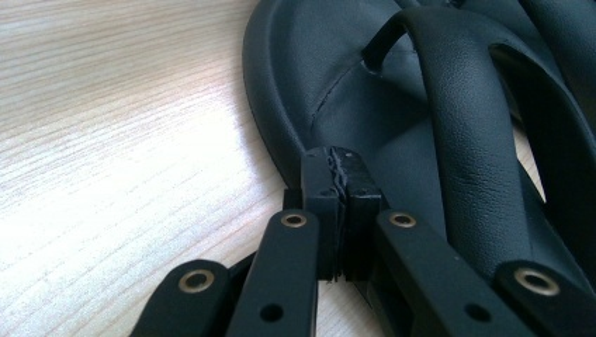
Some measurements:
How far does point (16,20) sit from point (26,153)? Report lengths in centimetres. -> roughly 6 centimetres
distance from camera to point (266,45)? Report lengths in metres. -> Looks like 0.12 metres.
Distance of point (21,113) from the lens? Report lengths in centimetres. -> Its depth is about 11 centimetres.
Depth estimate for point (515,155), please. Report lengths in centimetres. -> The depth is 10 centimetres.
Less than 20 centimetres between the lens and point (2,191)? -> Yep
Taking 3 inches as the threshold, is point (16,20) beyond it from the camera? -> Yep
